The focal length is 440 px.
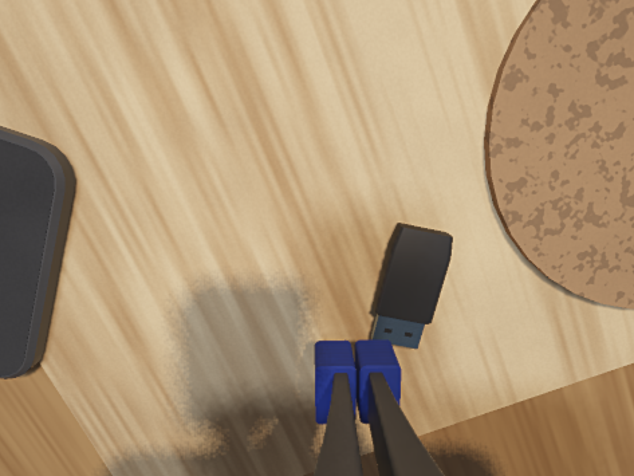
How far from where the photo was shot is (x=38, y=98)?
119mm

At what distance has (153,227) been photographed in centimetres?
12.8

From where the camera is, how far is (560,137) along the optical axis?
11.9 cm

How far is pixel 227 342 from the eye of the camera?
13.6 cm

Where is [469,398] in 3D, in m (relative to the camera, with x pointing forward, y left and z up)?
(0.141, -0.049, -0.053)

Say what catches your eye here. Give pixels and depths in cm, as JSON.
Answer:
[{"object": "plug", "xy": [410, 283], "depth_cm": 12.4}]

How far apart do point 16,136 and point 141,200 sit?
3.4 centimetres

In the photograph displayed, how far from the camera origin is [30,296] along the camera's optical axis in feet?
0.41

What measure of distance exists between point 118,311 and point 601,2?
0.15 meters

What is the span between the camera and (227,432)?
14.4cm

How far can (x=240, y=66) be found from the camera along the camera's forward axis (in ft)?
0.39

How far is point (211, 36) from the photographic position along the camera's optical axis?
11.6 centimetres

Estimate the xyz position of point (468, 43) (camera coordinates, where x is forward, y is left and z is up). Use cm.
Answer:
(11.7, -3.9, 5.0)
